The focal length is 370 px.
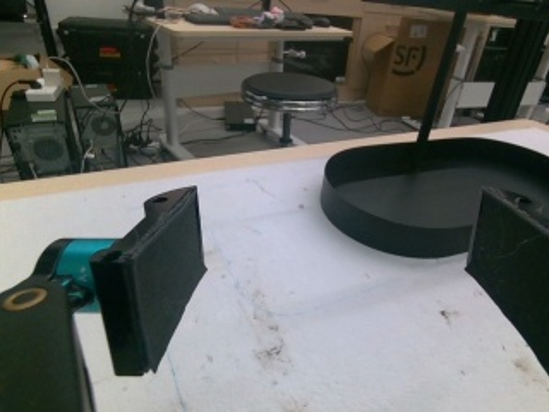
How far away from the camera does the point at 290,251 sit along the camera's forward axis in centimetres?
29.4

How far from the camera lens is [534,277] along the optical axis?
0.07 m

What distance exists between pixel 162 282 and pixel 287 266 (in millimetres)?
200

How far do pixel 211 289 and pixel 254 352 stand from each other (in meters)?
0.06

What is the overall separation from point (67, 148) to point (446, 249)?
4.395 ft

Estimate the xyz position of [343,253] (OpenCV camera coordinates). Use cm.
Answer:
(5.6, 3.8, 29.6)

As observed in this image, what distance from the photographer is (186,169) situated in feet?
1.33

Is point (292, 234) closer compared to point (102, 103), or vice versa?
point (292, 234)

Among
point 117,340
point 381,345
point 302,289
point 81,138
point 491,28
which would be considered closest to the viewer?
point 117,340

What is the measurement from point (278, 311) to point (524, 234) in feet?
0.60

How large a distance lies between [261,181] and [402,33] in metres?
2.49

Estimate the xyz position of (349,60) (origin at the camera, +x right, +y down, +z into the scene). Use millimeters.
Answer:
(572, -1106, 2801)

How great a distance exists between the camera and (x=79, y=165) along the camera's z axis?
1.42 metres

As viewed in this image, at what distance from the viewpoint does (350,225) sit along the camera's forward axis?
308 millimetres

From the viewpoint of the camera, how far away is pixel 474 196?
38.4 centimetres

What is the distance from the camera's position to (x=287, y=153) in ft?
1.50

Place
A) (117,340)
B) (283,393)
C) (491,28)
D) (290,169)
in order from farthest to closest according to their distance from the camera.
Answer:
(491,28), (290,169), (283,393), (117,340)

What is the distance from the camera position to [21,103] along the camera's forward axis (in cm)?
137.5

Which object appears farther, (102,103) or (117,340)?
(102,103)

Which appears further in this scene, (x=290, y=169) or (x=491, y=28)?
(x=491, y=28)

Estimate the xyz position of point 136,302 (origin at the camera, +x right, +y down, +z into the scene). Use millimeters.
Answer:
(-26, 18, 72)

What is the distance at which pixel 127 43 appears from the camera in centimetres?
235.7

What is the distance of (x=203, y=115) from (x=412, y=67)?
4.873 ft
